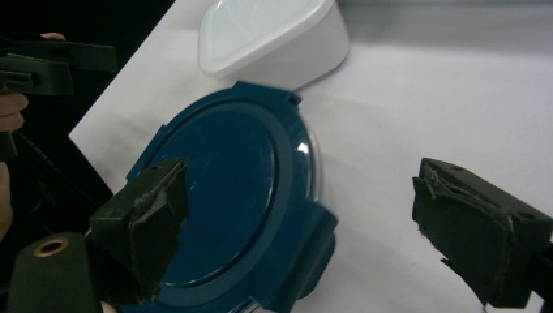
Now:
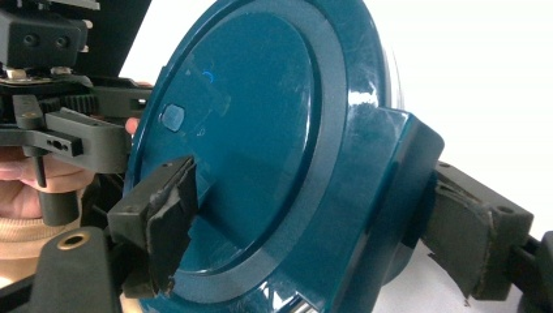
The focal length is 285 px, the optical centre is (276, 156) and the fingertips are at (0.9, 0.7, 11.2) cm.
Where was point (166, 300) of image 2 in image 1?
[150, 306]
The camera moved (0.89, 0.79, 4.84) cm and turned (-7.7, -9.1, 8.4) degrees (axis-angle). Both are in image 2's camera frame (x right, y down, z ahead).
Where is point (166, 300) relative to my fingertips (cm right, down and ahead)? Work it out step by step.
Same point in image 1: (150, 306)
Lens distortion: small
With the camera's turn undone = (150, 306) rotated by (7.7, 9.1, -8.4) degrees = (224, 266)
Shift in x = 224 - 166 = 58 px
Pixels from centre = 224 - 276 = -52 px
Depth = (focal length * move right - pixels from centre * move ahead) / shift = (285 * 0.89 - (-52) * 4.84) / 58 = (253.65 - (-251.68)) / 58 = 505.33 / 58 = 8.7 cm
Right of the camera = (x - centre x) * depth / focal length = (166 - 276) * 8.7 / 285 = -3.4 cm
Down from the camera = (y - centre y) * depth / focal length = (300 - 156) * 8.7 / 285 = 4.4 cm
From the fingertips = (right, down, depth) - fingertips = (-3.4, 4.4, 8.7) - (0.9, 0.7, 11.2) = (-4.3, 3.7, -2.5) cm
Between the fingers? no
